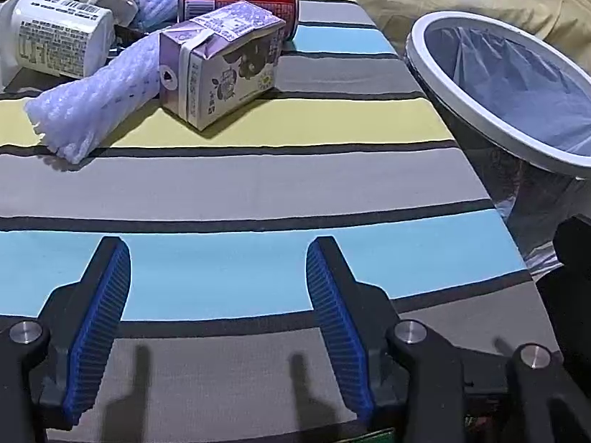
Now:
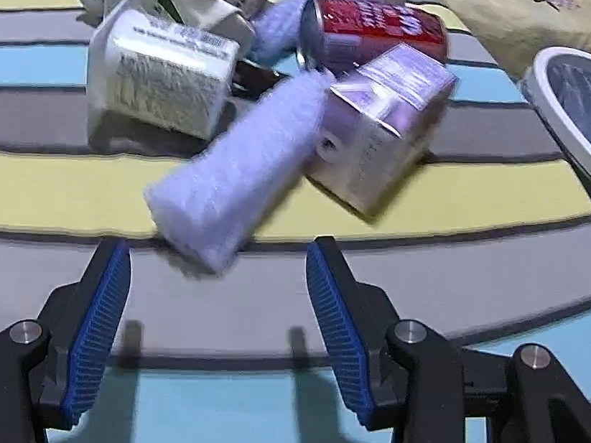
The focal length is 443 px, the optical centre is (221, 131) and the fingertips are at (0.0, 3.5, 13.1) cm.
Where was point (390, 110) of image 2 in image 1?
[204, 42]
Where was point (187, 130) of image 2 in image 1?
[71, 75]
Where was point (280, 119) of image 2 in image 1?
[130, 58]
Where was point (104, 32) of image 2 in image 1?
[9, 6]
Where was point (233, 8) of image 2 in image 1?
out of view
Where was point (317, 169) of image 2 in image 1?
[166, 98]
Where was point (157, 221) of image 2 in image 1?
[38, 134]
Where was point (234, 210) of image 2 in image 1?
[87, 119]
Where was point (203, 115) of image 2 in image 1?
[80, 62]
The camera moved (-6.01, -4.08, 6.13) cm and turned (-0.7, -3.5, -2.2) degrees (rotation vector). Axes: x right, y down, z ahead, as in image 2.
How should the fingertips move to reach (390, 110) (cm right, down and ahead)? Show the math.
In image 1: (204, 42)
Lens distortion: small
Without the rotation = (204, 42) rotated by (0.7, 3.5, 2.2) degrees = (235, 36)
Parallax in x = 235 - 390 = -155 px
Pixels from centre = 235 - 221 = 14 px
Depth = (focal length * move right - pixels from centre * move ahead) / parallax = (443 * (-6.01) - 14 * 6.13) / (-155) = (-2662.43 - 85.82) / (-155) = -2748.25 / (-155) = 17.7 cm
Right of the camera: about 7.1 cm
Down from the camera: about -0.9 cm
Offset = (right, down, depth) - fingertips = (7.1, -0.9, 17.7) - (0.0, 3.5, 13.1) = (7.1, -4.4, 4.6) cm
Between the fingers? no
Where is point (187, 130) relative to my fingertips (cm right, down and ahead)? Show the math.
In image 1: (71, 75)
Lens distortion: too large to triangulate
Estimated depth: about 20.5 cm
Right of the camera = (x - centre x) * depth / focal length = (187 - 221) * 20.5 / 443 = -1.6 cm
Down from the camera = (y - centre y) * depth / focal length = (130 - 131) * 20.5 / 443 = 0.0 cm
Offset = (right, down, depth) - fingertips = (-1.6, 0.0, 20.5) - (0.0, 3.5, 13.1) = (-1.6, -3.5, 7.4) cm
Between the fingers? no
